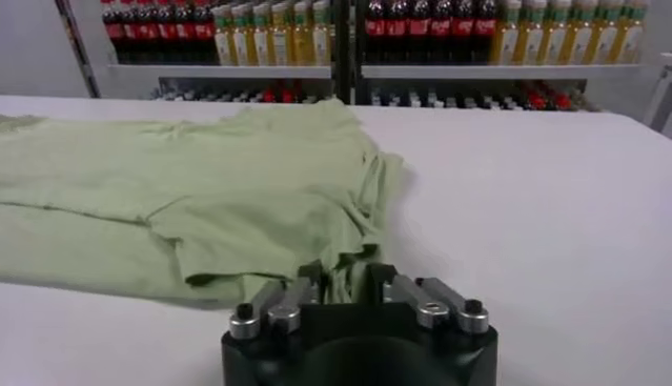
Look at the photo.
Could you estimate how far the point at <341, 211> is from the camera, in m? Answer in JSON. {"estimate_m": 0.282}
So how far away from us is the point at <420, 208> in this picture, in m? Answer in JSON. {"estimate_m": 0.323}
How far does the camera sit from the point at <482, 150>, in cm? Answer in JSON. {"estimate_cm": 42.6}
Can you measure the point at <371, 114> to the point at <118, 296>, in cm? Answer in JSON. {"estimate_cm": 41.2}
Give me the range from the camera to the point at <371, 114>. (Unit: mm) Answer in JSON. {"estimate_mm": 540}
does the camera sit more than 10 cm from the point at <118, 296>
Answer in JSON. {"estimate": true}
